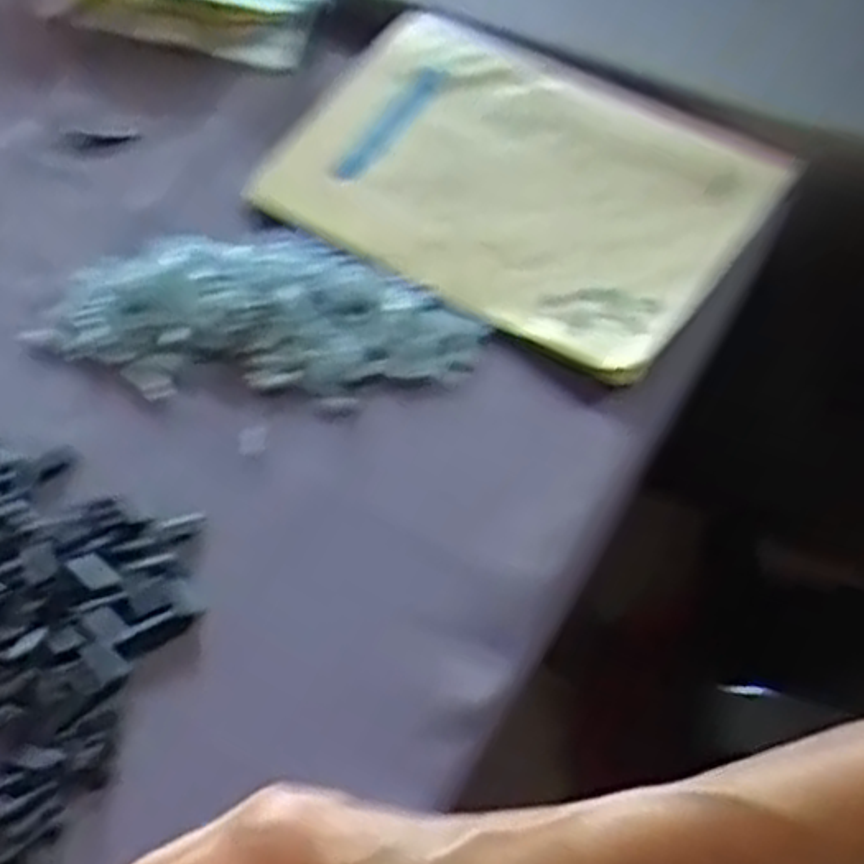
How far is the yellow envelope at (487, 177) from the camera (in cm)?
56.5
